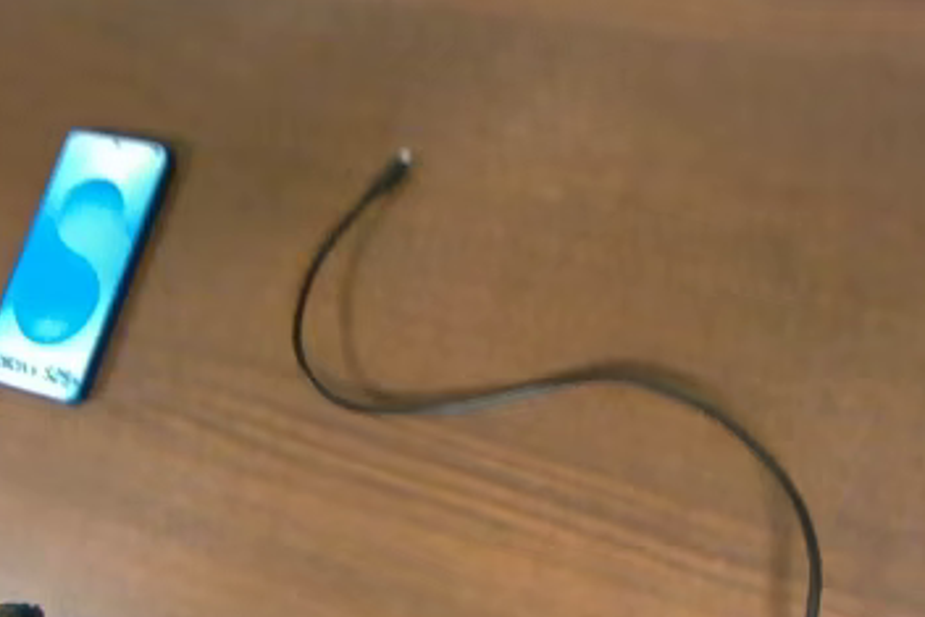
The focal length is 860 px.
Check the length of the phone.
A: 15.9 cm
B: 8.0 cm
C: 63.2 cm
D: 31.7 cm
A

